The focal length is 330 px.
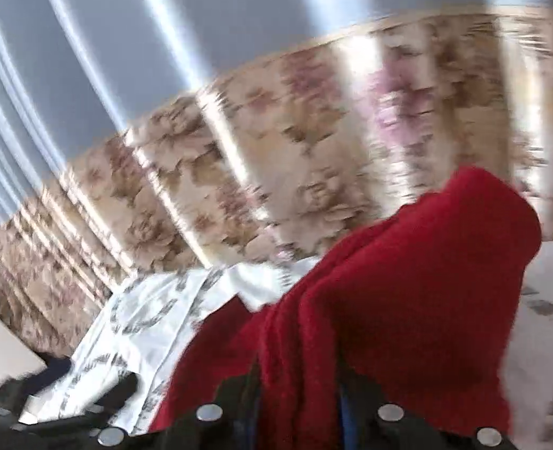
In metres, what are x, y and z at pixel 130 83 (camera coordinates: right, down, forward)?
(-0.262, -0.259, 0.509)

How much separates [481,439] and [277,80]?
464mm

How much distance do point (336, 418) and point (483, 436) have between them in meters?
0.043

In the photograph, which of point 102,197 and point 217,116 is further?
point 102,197

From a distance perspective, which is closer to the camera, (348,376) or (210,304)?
(348,376)

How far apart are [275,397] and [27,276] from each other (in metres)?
1.678

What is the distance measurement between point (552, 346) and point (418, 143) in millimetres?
269

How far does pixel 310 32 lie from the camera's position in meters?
0.393

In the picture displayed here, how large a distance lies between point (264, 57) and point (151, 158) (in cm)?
29.5

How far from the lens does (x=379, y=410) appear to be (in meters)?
0.072

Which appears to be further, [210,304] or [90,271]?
[90,271]

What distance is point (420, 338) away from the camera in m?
0.122

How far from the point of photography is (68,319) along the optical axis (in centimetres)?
139.0

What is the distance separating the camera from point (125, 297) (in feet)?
1.772

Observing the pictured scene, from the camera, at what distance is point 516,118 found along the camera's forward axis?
317 millimetres

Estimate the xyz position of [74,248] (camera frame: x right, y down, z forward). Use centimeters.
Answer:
(-63.3, 5.5, 87.9)

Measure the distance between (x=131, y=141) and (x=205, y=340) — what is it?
1.394ft

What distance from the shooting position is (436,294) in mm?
124

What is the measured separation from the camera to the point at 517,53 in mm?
257

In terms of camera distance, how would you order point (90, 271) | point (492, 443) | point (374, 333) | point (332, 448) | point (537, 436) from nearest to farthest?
point (492, 443) < point (332, 448) < point (374, 333) < point (537, 436) < point (90, 271)

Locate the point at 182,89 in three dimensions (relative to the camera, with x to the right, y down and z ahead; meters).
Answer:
(-0.167, -0.243, 0.529)

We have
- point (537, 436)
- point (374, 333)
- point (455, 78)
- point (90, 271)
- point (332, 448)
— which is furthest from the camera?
point (90, 271)

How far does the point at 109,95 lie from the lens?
519 millimetres
